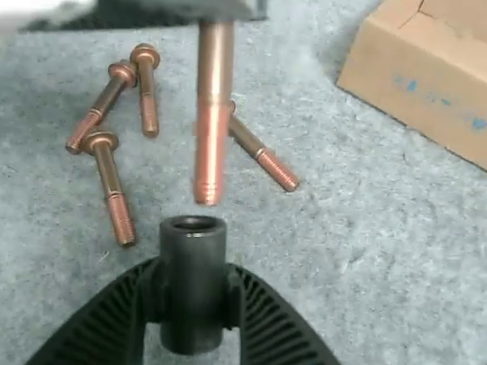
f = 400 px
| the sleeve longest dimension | 3.9 cm. |
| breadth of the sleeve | 1.8 cm. |
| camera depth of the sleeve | 10.9 cm. |
